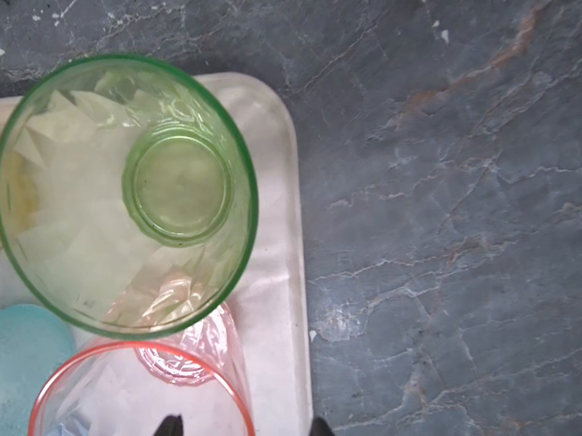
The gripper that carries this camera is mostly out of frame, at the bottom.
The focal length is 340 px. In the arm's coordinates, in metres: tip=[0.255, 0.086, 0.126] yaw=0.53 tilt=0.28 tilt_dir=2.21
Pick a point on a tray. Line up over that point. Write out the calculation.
Tray: pixel (267, 301)
Spot straight below the gripper: (246, 287)
Error right in the image ≈ 0.013 m
Error up in the image ≈ -0.008 m
Image right, in the arm's axes = (cos(yaw), sin(yaw)) = (cos(0.53), sin(0.53)) = (0.863, 0.506)
Image up, in the arm's axes = (-sin(yaw), cos(yaw)) = (-0.506, 0.863)
Move = error right × image right + error up × image up = 0.013 × (0.863, 0.506) + (-0.008) × (-0.506, 0.863) = (0.015, 0.000) m
Target = tip + move = (0.255, 0.086) + (0.015, 0.000) = (0.270, 0.086) m
Distance to move = √(0.015² + 0.000²) = 0.015 m
Lined up before moving (within 0.02 m)? 0.015 < 0.02, so yes
